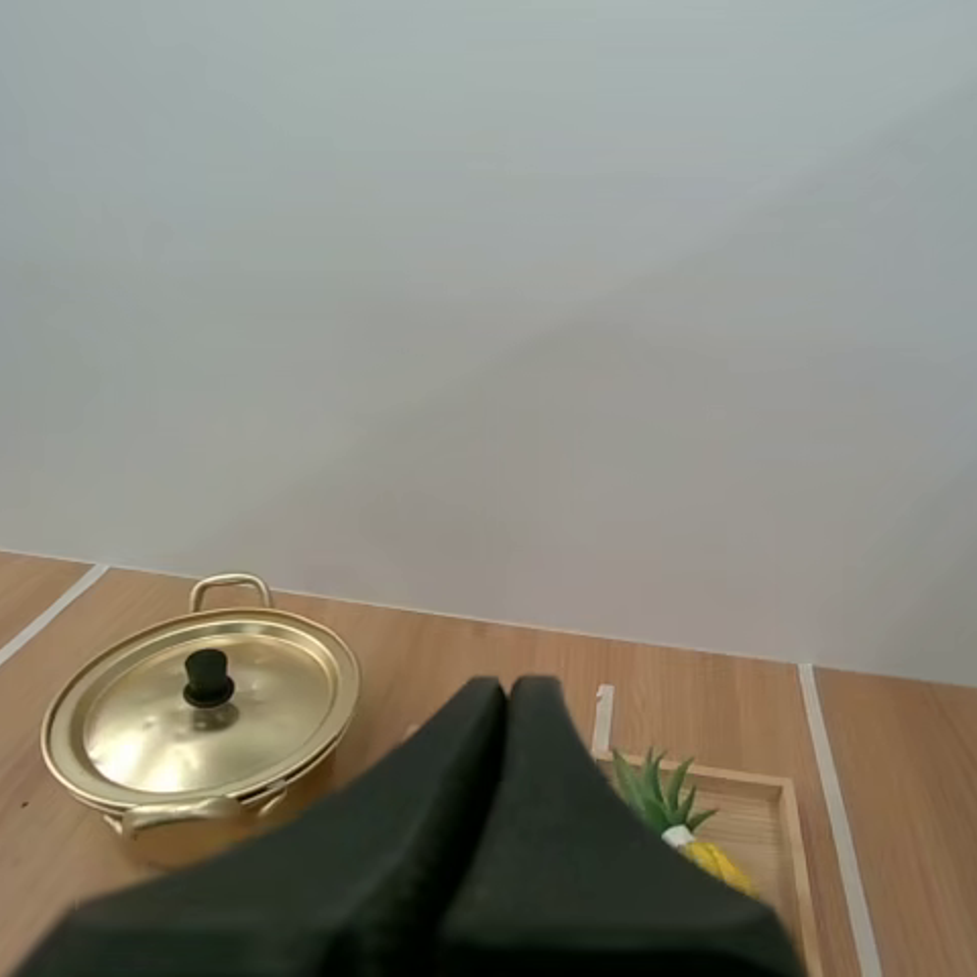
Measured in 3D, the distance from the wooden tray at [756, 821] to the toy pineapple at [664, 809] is 97 mm.
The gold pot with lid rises 98 mm from the table.
